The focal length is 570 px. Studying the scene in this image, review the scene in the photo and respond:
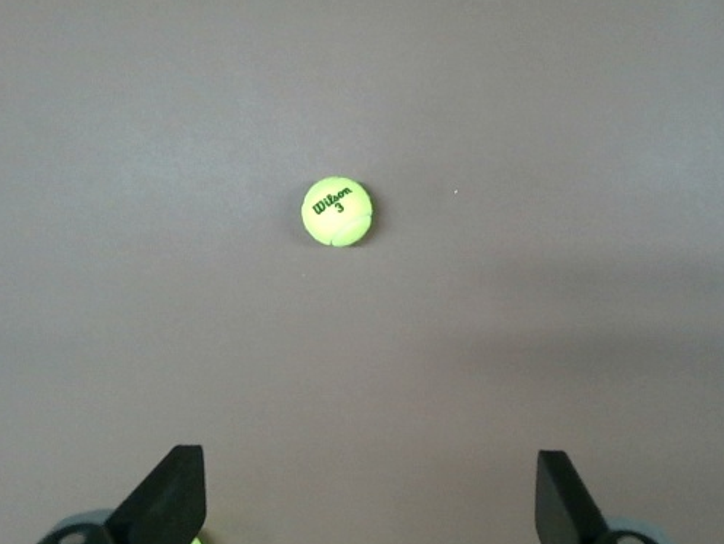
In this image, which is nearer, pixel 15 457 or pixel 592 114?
pixel 592 114

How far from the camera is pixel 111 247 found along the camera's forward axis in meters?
0.623

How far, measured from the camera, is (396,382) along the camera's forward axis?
2.003 feet

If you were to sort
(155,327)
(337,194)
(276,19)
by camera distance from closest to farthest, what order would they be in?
(337,194) → (276,19) → (155,327)

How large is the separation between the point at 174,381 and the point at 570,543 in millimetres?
576

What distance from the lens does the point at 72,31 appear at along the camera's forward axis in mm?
603

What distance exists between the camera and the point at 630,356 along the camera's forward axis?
58.4 cm

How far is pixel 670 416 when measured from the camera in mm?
587

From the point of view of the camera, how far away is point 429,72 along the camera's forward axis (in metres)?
0.574

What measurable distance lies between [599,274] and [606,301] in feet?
0.096

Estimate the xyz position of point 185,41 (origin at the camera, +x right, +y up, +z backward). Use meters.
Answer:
(-0.181, 0.237, -0.593)

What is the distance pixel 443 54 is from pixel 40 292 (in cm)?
49.9

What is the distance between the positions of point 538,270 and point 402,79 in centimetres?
24.3

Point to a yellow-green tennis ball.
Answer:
(337, 212)

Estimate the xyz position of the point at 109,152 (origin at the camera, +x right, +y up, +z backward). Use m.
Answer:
(-0.264, 0.126, -0.612)

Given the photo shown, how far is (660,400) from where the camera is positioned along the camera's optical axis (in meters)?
0.586

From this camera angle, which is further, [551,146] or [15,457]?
[15,457]

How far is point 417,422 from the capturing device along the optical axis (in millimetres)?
613
